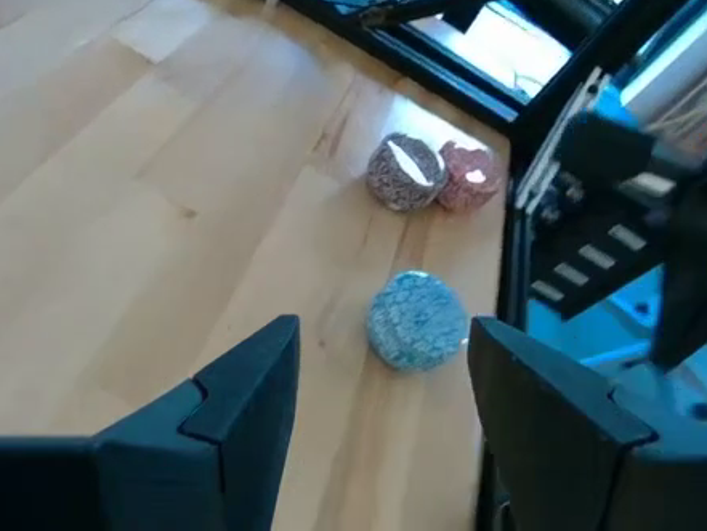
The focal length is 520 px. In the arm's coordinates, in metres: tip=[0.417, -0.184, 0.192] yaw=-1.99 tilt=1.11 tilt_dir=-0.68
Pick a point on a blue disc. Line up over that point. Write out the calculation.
Blue disc: at (416, 321)
Going straight down, the gripper lands at: (171, 524)
Error right in the picture ≈ 0.118 m
Error up in the picture ≈ 0.117 m
Picture right, in the arm's axes = (cos(yaw), sin(yaw)) = (cos(-1.99), sin(-1.99)) = (-0.407, -0.913)
Picture up, in the arm's axes = (-sin(yaw), cos(yaw)) = (0.913, -0.407)
Move = error right × picture right + error up × picture up = 0.118 × (-0.407, -0.913) + 0.117 × (0.913, -0.407) = (0.059, -0.155) m
New position = tip + move = (0.417, -0.184) + (0.059, -0.155) = (0.476, -0.339) m
Length of the move = √(0.059² + (-0.155)²) = 0.166 m
Lined up before moving (within 0.02 m)? 0.166 ≥ 0.02, so no
